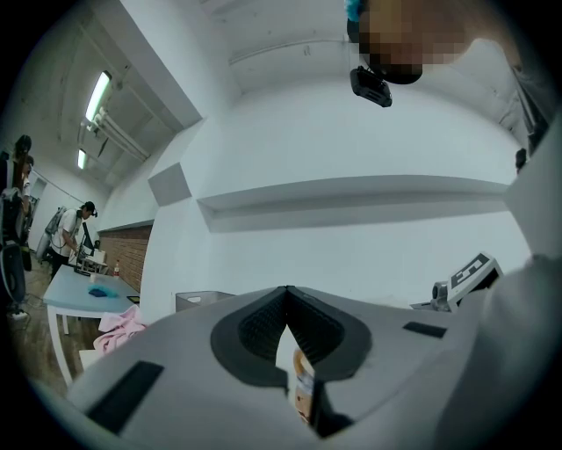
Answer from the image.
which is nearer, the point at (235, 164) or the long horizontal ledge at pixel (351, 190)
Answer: The long horizontal ledge at pixel (351, 190)
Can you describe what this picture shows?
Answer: A fisheye view from a gripper shows its grey body and dark jaws in a white-walled room, with a person in a cap leaning over a table on the left and a partly pixelated person at the upper right.
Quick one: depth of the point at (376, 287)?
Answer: 44.2 cm
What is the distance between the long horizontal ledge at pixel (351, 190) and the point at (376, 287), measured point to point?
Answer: 43.3 cm
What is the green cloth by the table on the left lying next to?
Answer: The cloth there is pink, not green.
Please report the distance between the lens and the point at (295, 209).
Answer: 65.9 cm
